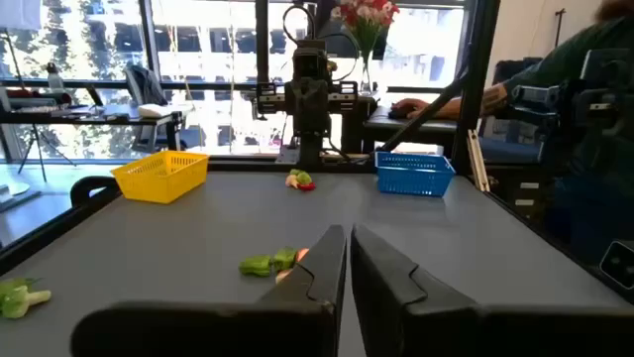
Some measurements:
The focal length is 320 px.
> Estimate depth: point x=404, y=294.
6 centimetres
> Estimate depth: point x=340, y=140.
111 centimetres
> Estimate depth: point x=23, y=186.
262 centimetres
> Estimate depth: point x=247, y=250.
43 centimetres
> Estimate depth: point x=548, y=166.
77 centimetres
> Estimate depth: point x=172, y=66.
301 centimetres
